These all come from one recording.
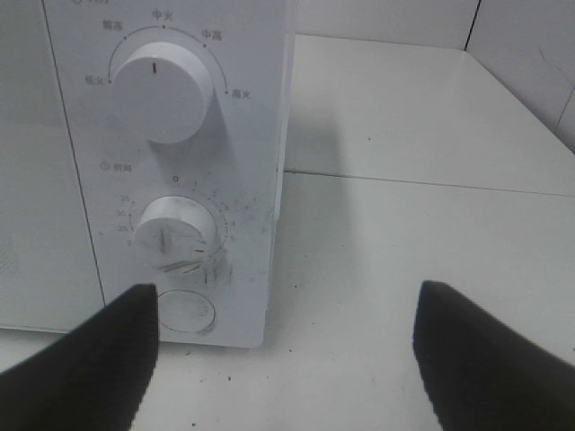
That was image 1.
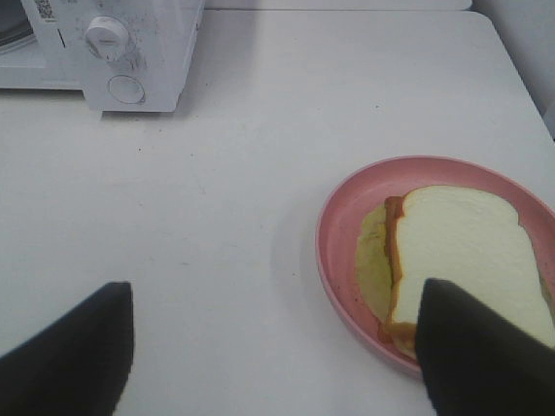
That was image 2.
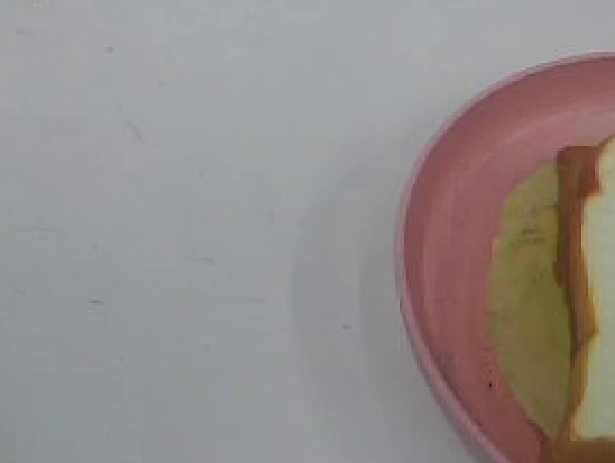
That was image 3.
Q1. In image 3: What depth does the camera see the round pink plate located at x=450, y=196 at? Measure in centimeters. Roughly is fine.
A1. about 42 centimeters

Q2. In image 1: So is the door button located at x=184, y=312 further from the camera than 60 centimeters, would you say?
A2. no

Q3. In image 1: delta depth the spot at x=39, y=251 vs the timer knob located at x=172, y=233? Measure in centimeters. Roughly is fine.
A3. about 3 centimeters

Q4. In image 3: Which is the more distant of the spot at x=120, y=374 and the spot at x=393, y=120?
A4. the spot at x=393, y=120

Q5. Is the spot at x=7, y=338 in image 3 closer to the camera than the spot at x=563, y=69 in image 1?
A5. yes

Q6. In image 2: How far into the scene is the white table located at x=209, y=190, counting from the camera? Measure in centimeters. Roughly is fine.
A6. about 47 centimeters

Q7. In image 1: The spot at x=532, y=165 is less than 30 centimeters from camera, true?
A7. no

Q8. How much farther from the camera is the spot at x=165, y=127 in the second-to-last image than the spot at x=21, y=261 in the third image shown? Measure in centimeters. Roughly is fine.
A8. 10 centimeters

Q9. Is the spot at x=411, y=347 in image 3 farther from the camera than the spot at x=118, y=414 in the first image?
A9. yes

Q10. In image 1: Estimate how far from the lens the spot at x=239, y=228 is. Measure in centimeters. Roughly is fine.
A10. about 23 centimeters

